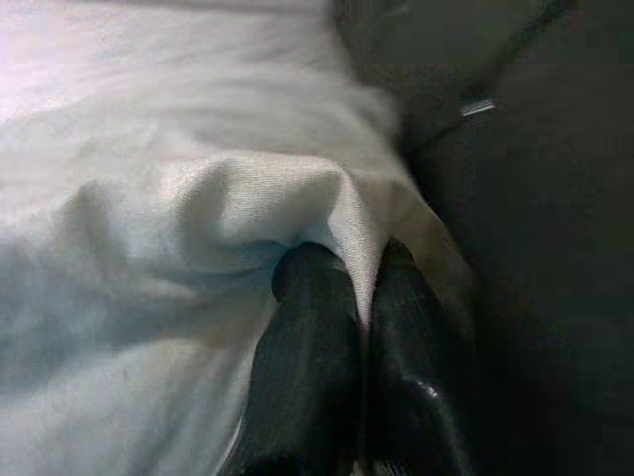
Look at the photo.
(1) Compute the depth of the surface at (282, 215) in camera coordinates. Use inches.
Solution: 3.1 inches
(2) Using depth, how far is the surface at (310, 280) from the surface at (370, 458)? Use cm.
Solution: 3.0 centimetres
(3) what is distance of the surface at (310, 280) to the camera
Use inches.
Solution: 2.8 inches
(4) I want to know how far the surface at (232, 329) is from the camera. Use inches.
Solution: 3.8 inches
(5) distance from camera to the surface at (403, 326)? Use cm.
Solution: 6.3 centimetres
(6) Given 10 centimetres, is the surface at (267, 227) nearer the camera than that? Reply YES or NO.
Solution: YES
